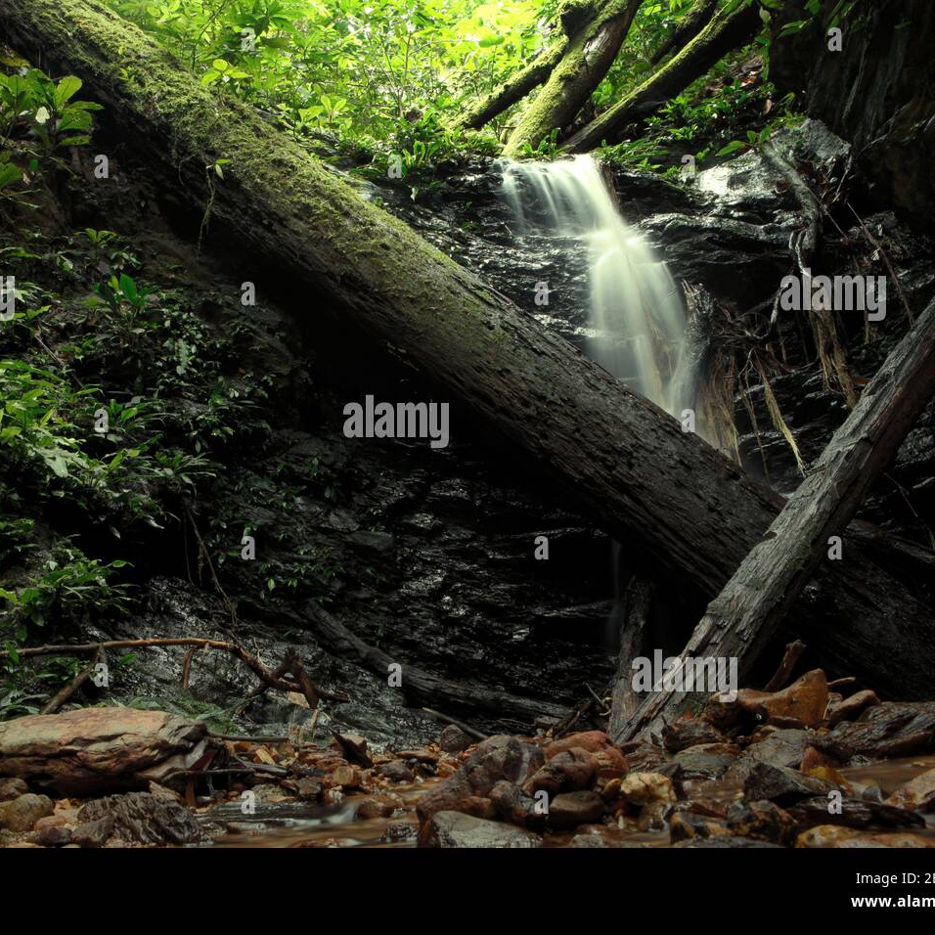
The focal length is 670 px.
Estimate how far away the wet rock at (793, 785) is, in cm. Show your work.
Edge pixels: (744, 779), (827, 797)
True span ≈ 24.3 cm
Span in the image = √((827 - 744)² + (797 - 779)²) = 85 px
Depth = focal length · true span / span in the image = 670 · 24.3 / 85 = 191.5 cm
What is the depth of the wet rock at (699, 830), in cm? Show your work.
Edge pixels: (669, 829), (729, 830)
True span ≈ 16.1 cm
Span in the image = √((729 - 669)² + (830 - 829)²) = 60 px
Depth = focal length · true span / span in the image = 670 · 16.1 / 60 = 179.8 cm
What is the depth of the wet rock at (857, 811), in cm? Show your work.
Edge pixels: (789, 808), (925, 821)
True span ≈ 35.7 cm
Span in the image = √((925 - 789)² + (821 - 808)²) = 137 px
Depth = focal length · true span / span in the image = 670 · 35.7 / 137 = 174.6 cm
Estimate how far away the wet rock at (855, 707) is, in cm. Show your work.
Edge pixels: (825, 718), (877, 696)
True span ≈ 25.4 cm
Span in the image = √((877 - 825)² + (718 - 696)²) = 56 px
Depth = focal length · true span / span in the image = 670 · 25.4 / 56 = 303.9 cm
